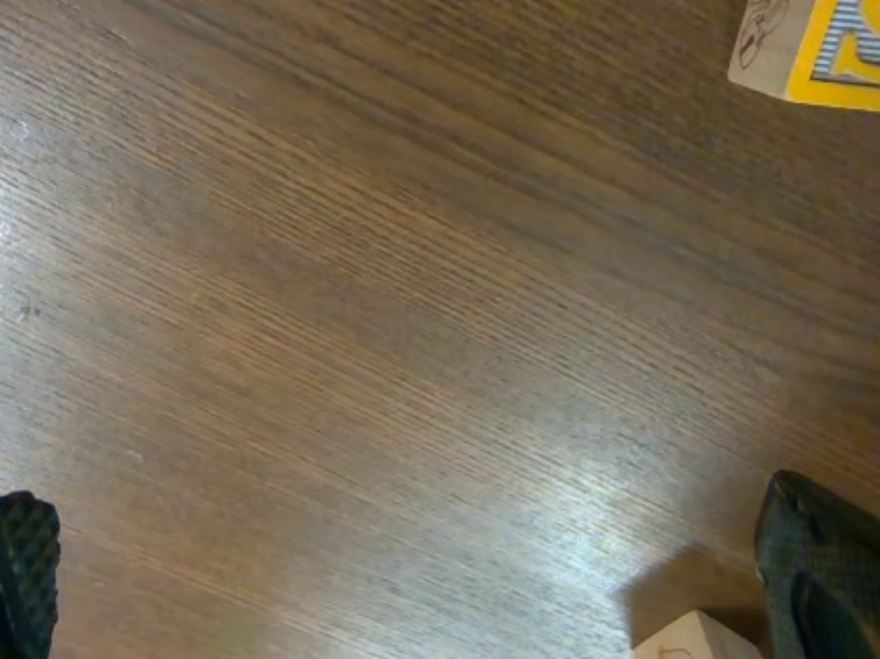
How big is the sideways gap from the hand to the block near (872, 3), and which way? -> Right 87 mm
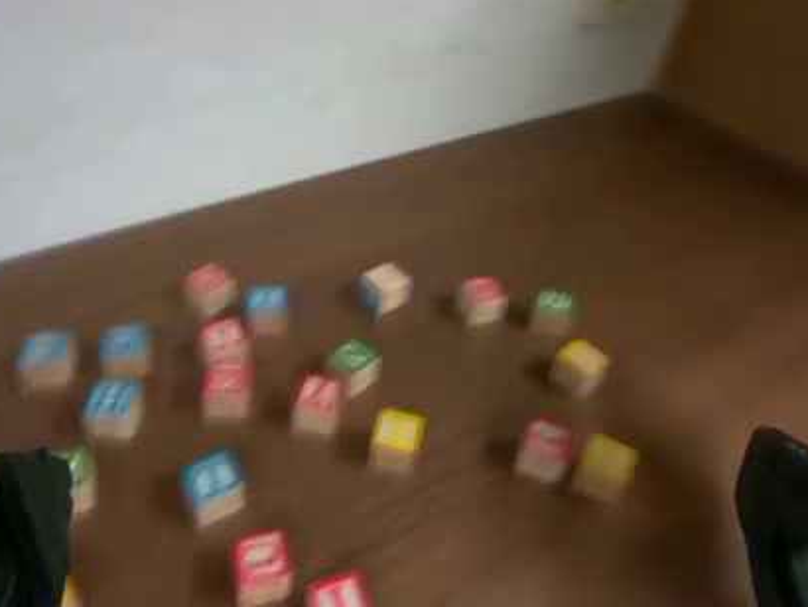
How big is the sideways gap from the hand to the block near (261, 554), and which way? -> Left 73 mm
